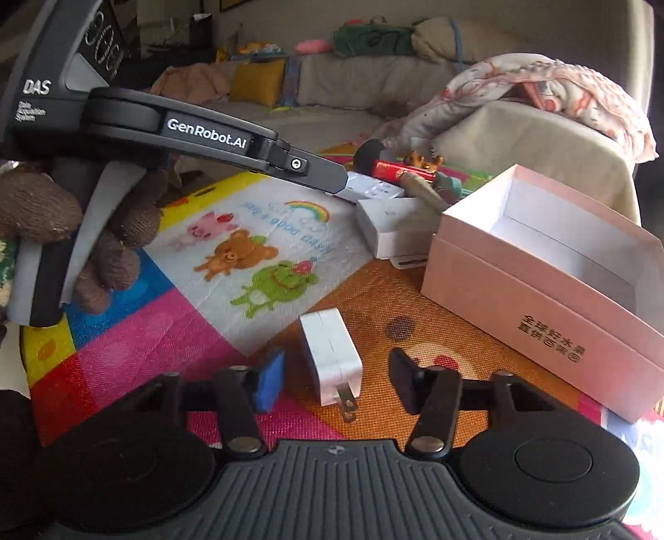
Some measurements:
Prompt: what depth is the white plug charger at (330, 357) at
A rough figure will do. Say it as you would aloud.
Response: fourteen centimetres

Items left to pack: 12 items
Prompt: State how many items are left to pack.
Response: There are 12 items left to pack.

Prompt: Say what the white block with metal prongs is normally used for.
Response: Charging electronic devices

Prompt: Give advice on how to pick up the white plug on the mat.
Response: Grip it by its plastic sides and avoid bending the metal prongs.

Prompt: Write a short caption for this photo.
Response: Gripper over a colourful play mat

